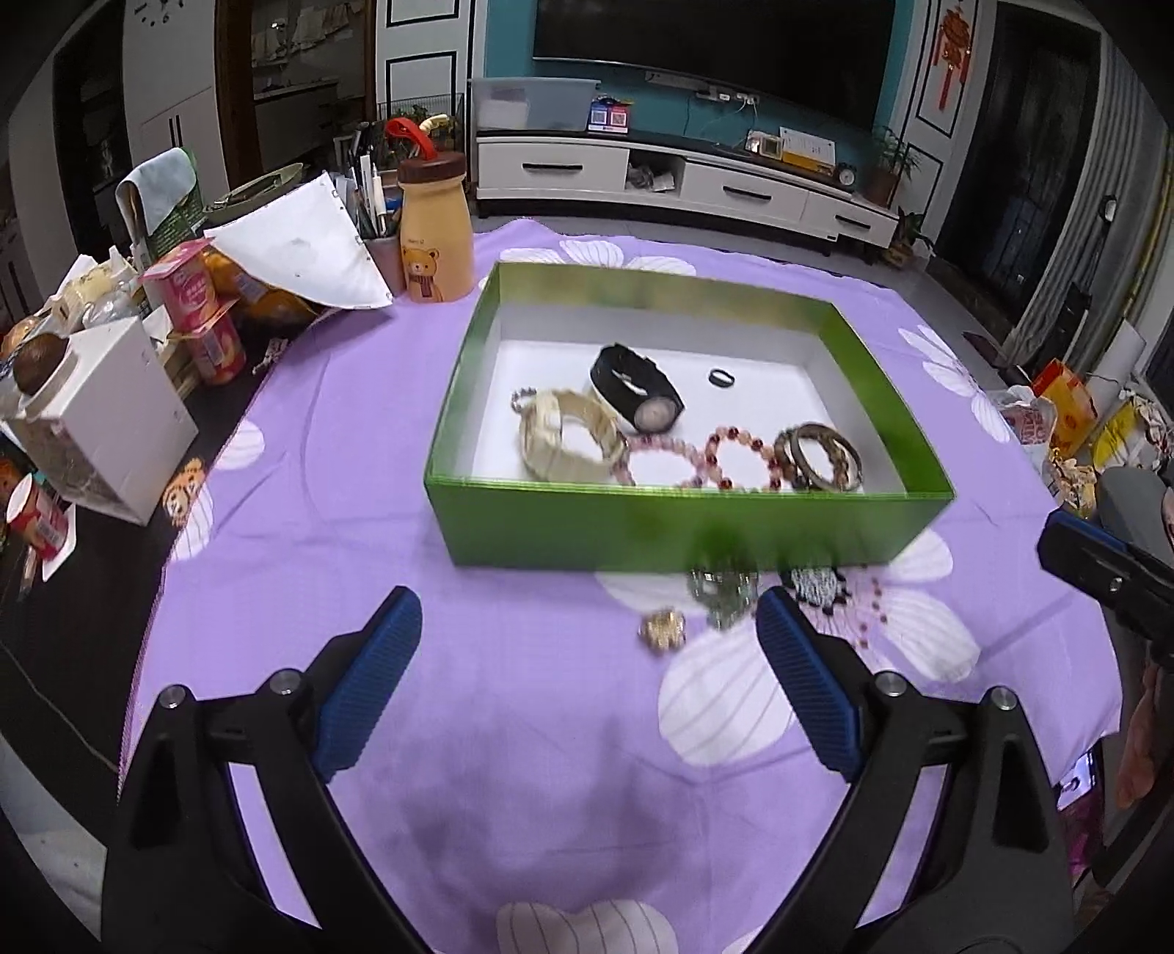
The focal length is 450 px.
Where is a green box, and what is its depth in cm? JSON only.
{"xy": [532, 525], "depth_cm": 19.4}
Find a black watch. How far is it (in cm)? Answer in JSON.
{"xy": [629, 392], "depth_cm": 27.8}
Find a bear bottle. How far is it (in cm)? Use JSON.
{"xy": [434, 223], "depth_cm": 33.7}
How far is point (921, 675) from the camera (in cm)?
19.4
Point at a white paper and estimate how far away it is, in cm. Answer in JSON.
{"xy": [299, 243], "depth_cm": 32.9}
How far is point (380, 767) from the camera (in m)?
0.154
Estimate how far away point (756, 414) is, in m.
0.323
